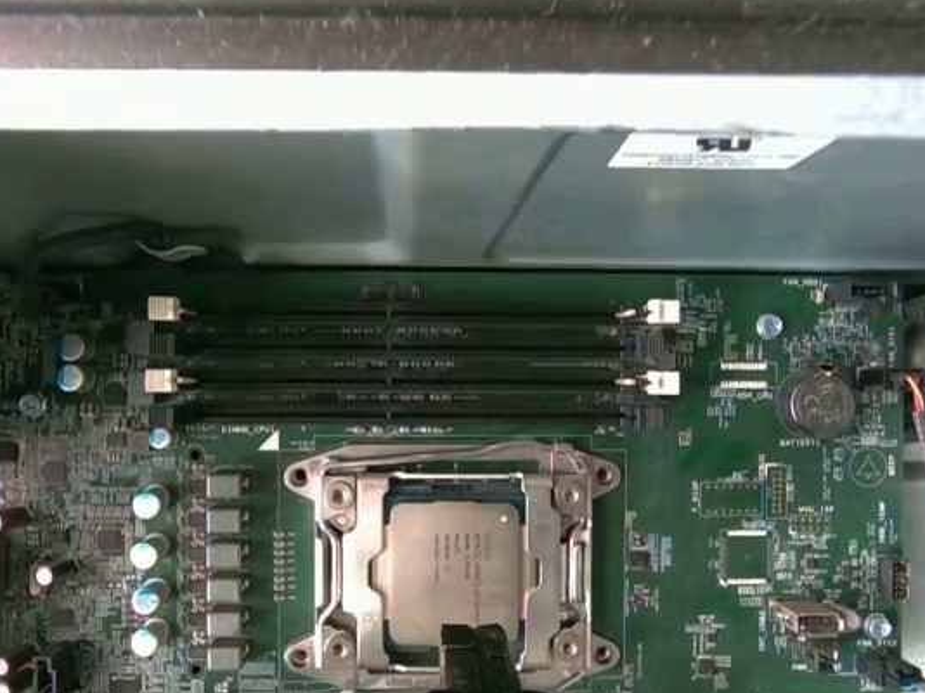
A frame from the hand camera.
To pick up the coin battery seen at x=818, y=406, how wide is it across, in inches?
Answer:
About 0.9 inches.
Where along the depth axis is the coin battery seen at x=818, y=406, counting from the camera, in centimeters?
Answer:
About 20.9 centimeters.
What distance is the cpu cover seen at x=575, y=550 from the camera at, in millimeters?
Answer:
About 205 millimeters.
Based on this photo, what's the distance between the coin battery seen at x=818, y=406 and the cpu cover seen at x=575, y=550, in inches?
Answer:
About 3.4 inches.
